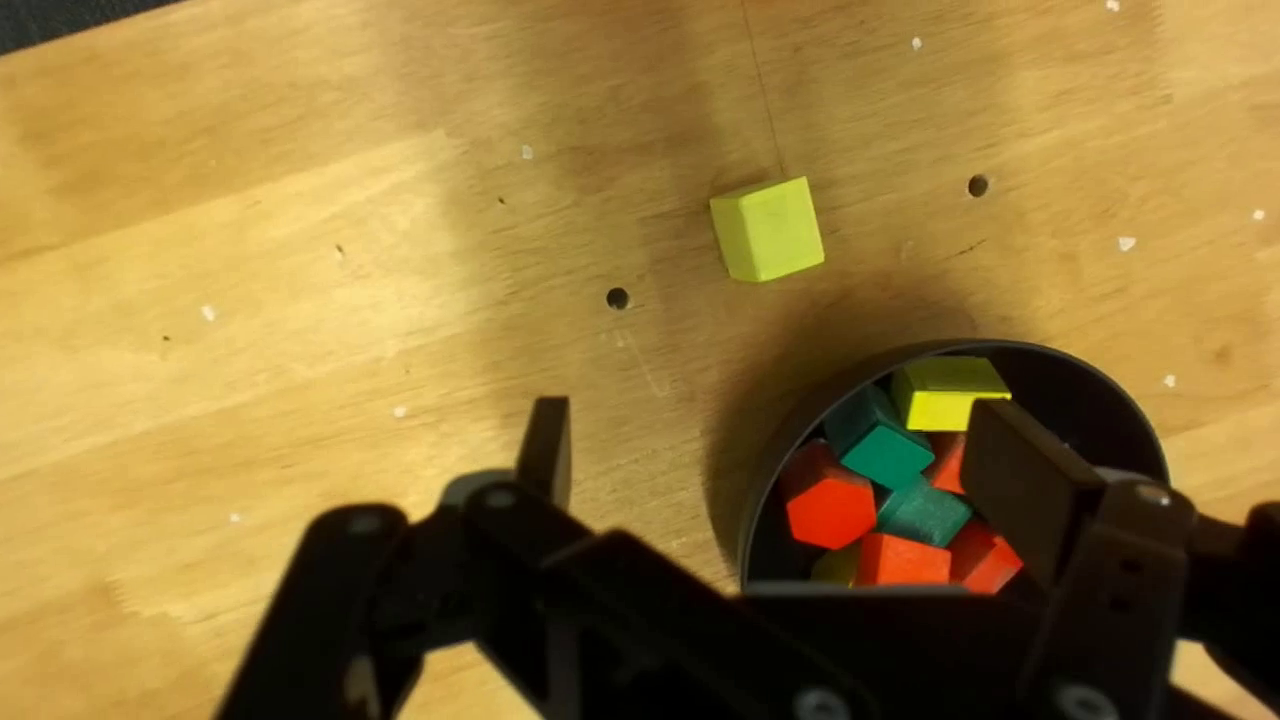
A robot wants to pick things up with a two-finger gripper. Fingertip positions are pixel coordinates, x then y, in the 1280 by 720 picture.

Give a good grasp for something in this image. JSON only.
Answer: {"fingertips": [[694, 246], [823, 207]]}

